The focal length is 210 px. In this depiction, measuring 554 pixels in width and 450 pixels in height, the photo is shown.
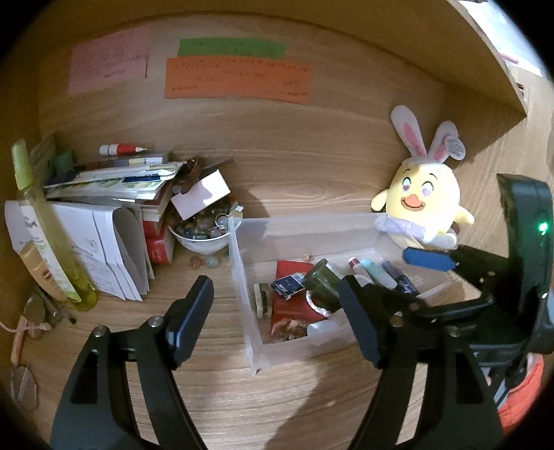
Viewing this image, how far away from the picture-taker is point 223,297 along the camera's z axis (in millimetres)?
248

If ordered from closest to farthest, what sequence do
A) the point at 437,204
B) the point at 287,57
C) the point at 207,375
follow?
the point at 207,375 < the point at 287,57 < the point at 437,204

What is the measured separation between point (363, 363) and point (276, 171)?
304 mm

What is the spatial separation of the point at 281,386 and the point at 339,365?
0.068 meters

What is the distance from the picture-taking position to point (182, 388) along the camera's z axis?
146 millimetres

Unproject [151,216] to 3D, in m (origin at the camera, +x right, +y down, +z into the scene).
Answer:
(-0.145, -0.008, 0.216)

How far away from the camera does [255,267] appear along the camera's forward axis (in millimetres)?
295

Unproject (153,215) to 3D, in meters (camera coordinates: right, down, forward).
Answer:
(-0.141, -0.010, 0.216)

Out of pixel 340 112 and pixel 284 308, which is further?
pixel 340 112

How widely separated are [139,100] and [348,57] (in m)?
0.319

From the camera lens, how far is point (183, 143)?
0.275 m

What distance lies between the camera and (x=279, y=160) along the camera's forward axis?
13.00 inches

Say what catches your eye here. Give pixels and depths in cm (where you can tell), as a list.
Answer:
- yellow chick plush (424, 197): 29.6 cm
- small dark blue box (287, 286): 24.1 cm
- white-capped small bottle (322, 327)
- wooden desk (277, 398): 15.4 cm

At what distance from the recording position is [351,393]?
0.159m

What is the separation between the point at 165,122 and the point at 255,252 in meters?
0.228

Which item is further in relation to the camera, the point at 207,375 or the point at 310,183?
the point at 310,183

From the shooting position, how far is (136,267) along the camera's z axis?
203 millimetres

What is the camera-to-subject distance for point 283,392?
6.29 inches
